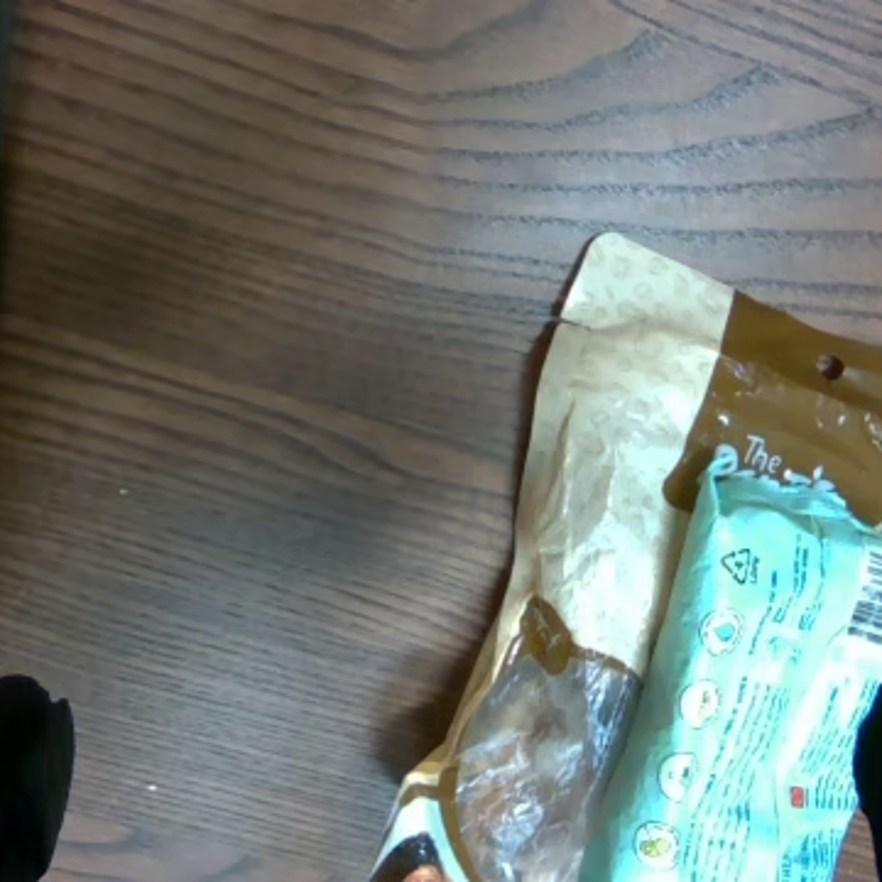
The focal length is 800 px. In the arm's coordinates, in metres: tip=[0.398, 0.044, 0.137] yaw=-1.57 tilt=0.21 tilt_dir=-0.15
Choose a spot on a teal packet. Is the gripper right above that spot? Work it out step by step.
Teal packet: at (765, 650)
Where the gripper would land: (419, 436)
Offset right in the image ≈ 0.089 m
Offset up in the image ≈ -0.045 m
Image right, in the arm's axes = (cos(yaw), sin(yaw)) = (cos(-1.57), sin(-1.57)) = (0.001, -1.000)
Image up, in the arm's axes = (-sin(yaw), cos(yaw)) = (1.000, 0.001)
Move = offset right × image right + offset up × image up = 0.089 × (0.001, -1.000) + (-0.045) × (1.000, 0.001) = (-0.045, -0.089) m
Goal = tip + move = (0.398, 0.044) + (-0.045, -0.089) = (0.353, -0.045) m
Length of the move = √((-0.045)² + (-0.089)²) = 0.100 m
Lined up (within 0.02 m)? 0.100 ≥ 0.02, so no
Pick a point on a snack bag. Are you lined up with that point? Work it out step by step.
Snack bag: at (633, 491)
Where the gripper would land: (419, 436)
Offset right in the image ≈ 0.056 m
Offset up in the image ≈ -0.008 m
Image right, in the arm's axes = (cos(yaw), sin(yaw)) = (cos(-1.57), sin(-1.57)) = (0.001, -1.000)
Image up, in the arm's axes = (-sin(yaw), cos(yaw)) = (1.000, 0.001)
Move = offset right × image right + offset up × image up = 0.056 × (0.001, -1.000) + (-0.008) × (1.000, 0.001) = (-0.008, -0.056) m
Goal = tip + move = (0.398, 0.044) + (-0.008, -0.056) = (0.390, -0.012) m
Length of the move = √((-0.008)² + (-0.056)²) = 0.057 m
Lined up (within 0.02 m)? 0.057 ≥ 0.02, so no
